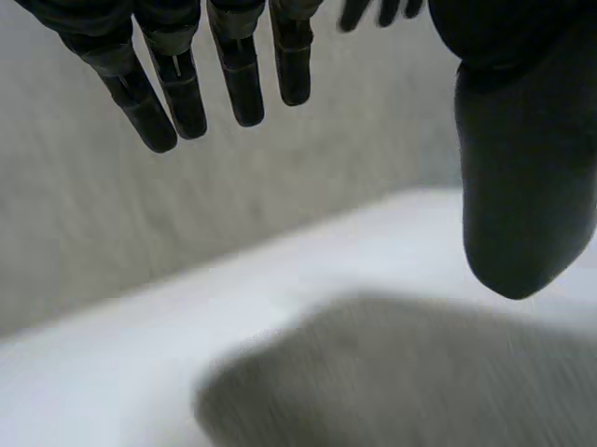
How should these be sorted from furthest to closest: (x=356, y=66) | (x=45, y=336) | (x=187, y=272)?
1. (x=356, y=66)
2. (x=187, y=272)
3. (x=45, y=336)

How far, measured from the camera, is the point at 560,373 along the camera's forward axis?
0.245 m

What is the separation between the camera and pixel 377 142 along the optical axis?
875mm

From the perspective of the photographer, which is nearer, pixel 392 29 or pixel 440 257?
pixel 440 257

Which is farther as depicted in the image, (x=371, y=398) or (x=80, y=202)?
(x=80, y=202)

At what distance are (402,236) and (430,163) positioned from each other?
0.467 m

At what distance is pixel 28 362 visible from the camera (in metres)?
0.444

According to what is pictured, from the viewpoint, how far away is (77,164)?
0.564m

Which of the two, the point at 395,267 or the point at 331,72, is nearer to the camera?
the point at 395,267

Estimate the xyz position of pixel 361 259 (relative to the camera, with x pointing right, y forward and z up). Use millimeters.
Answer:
(89, 529, -47)

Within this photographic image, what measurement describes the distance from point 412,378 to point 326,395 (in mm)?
66

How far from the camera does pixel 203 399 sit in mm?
304

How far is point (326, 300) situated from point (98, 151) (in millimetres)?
433

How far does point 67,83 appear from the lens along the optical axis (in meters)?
0.545

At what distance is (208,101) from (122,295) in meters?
0.371

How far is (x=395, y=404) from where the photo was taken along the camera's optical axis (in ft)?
0.824

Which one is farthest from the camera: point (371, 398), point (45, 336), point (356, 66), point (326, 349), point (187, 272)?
point (356, 66)

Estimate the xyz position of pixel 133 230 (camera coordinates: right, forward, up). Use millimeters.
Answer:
(-280, 616, -6)

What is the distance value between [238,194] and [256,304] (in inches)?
11.89

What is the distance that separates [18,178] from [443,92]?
37.70 inches

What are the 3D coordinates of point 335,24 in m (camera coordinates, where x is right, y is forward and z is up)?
(0.077, 0.776, 0.432)

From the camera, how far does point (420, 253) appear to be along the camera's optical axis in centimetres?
49.8

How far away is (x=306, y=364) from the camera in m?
0.319
